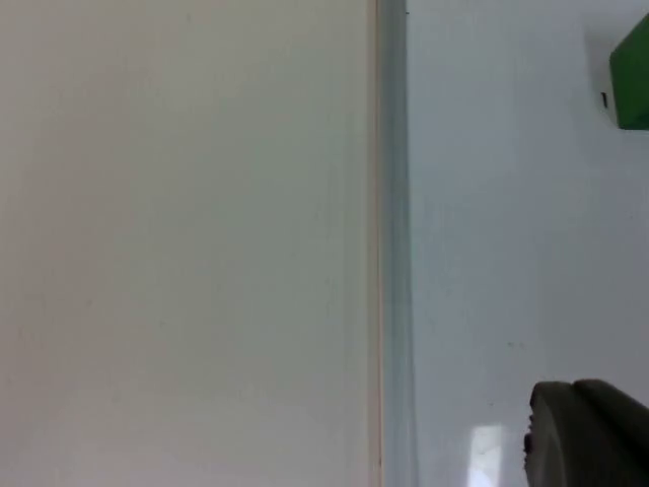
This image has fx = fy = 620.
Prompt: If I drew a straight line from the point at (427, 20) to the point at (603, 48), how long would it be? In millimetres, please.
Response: Roughly 111 mm.

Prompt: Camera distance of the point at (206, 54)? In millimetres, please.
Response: It's 361 mm away.

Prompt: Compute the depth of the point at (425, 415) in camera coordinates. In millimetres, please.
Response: 316 mm.

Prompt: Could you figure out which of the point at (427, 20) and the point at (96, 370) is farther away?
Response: The farther one is the point at (427, 20).

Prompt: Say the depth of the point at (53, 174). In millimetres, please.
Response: Close to 331 mm.

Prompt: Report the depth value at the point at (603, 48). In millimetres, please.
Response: Its depth is about 389 mm.

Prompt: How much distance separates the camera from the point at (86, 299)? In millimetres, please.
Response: That's 315 mm.

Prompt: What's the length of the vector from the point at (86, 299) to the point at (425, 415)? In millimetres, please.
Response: Close to 181 mm.

